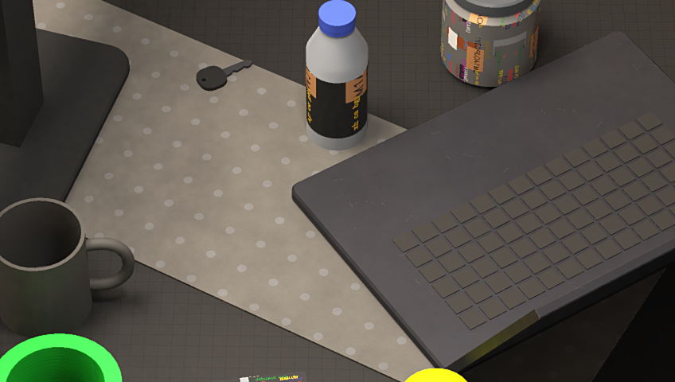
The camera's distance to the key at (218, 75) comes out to 2.34 meters.
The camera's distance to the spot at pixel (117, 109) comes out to 2.32 meters.
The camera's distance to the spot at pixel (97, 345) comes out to 2.09 meters.
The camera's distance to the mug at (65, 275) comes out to 2.11 meters.
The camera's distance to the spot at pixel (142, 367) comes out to 2.13 meters.
